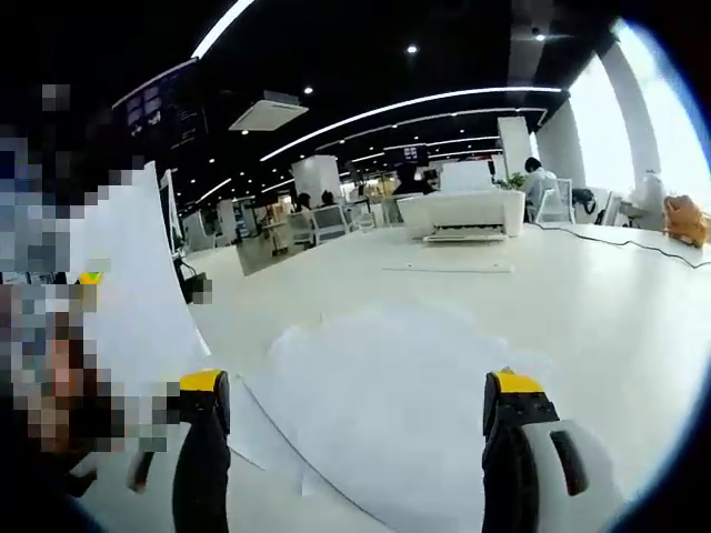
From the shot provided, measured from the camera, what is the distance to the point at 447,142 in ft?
16.26

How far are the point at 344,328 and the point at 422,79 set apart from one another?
13.306 ft

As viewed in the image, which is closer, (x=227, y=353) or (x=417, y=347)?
(x=417, y=347)

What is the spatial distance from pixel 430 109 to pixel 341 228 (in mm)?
3407

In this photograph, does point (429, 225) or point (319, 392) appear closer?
point (319, 392)

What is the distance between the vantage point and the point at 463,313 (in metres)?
0.30

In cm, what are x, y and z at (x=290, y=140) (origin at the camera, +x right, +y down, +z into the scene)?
(-143.3, -285.4, 443.8)

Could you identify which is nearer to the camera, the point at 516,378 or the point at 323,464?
the point at 516,378

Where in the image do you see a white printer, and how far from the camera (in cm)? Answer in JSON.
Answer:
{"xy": [461, 211], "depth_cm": 68.6}

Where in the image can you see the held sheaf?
(139, 294)

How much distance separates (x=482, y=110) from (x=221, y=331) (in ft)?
18.63

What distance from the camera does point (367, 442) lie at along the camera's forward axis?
14.3cm

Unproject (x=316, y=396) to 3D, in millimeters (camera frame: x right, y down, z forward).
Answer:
(-38, 123, 200)

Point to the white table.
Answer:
[600,300]

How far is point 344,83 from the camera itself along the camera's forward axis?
8.942ft

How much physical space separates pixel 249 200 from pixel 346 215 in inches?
129.19

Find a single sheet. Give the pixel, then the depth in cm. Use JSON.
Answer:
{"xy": [383, 378], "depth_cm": 21.5}

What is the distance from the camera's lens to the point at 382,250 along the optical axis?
722 mm

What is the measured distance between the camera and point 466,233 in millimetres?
664

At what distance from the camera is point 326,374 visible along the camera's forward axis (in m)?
0.23

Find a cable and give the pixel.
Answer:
(619,242)

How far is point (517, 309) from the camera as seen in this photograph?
0.27 metres
